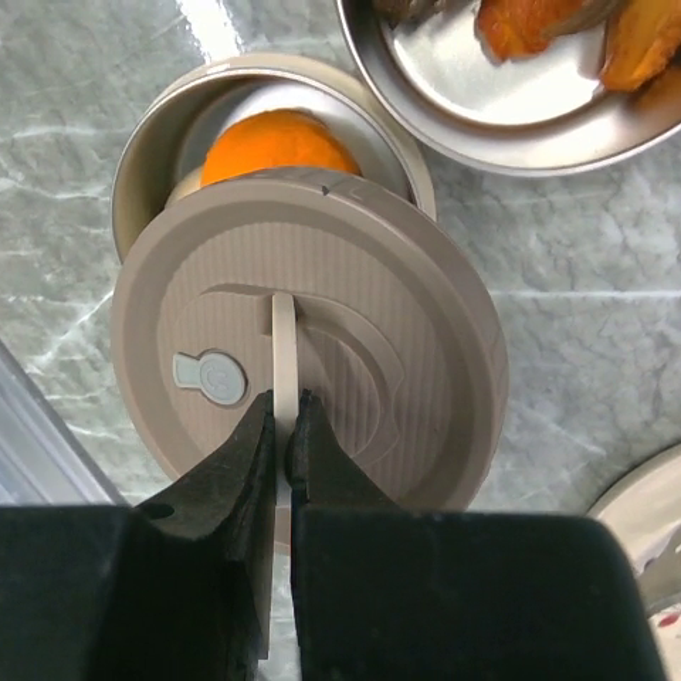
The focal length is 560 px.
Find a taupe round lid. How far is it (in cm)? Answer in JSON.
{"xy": [400, 336], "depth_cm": 13.8}
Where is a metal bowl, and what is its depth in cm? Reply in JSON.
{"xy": [539, 117], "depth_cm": 19.7}
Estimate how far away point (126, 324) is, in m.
0.16
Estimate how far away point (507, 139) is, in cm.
19.2
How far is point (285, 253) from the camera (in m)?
0.14
